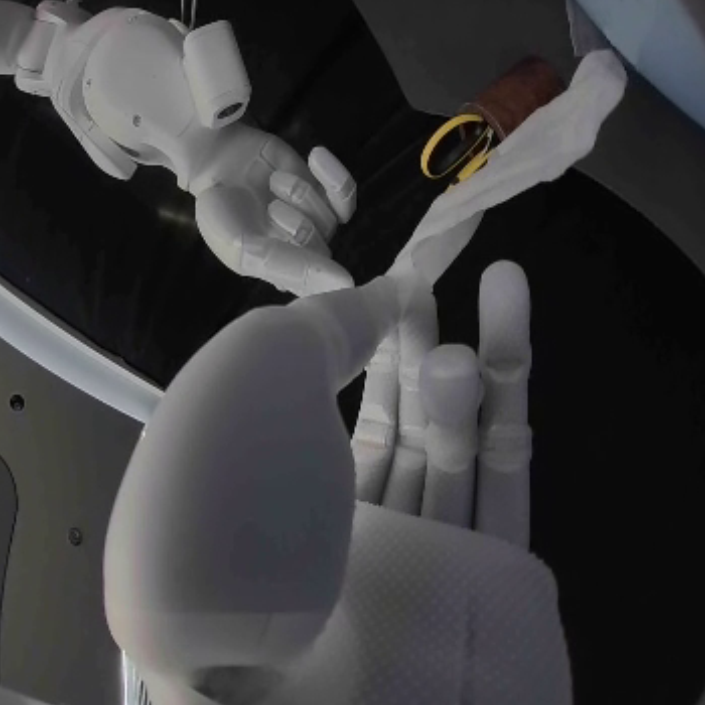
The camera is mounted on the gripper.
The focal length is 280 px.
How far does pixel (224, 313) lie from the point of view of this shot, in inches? 49.4 inches.
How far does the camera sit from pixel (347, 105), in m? 0.888 meters.
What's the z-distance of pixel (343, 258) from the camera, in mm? 941 millimeters.
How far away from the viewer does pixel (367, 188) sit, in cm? 93.6 centimeters.
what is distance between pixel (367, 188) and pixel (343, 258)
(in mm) 234 millimeters.
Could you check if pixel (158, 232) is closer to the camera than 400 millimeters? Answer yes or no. No.
